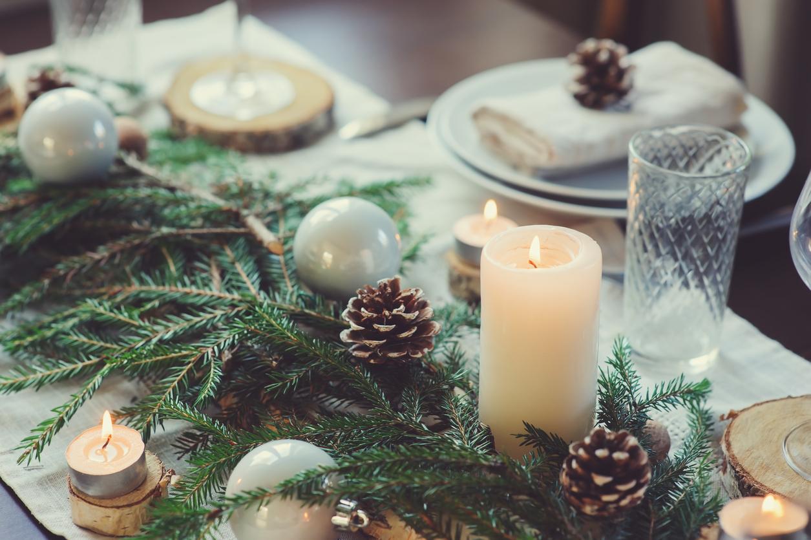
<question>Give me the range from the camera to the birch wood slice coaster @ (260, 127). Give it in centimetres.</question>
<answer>101.4</answer>
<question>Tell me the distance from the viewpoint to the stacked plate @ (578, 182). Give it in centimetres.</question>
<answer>91.8</answer>
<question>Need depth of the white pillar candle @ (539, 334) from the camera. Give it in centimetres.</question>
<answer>63.6</answer>
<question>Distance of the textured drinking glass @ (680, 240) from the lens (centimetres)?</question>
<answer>75.2</answer>
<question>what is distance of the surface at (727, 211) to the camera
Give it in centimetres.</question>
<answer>73.7</answer>
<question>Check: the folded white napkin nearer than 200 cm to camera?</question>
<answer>yes</answer>
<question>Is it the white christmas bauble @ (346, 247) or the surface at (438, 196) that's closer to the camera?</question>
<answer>white christmas bauble @ (346, 247)</answer>
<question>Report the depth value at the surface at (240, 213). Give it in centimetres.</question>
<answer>83.5</answer>
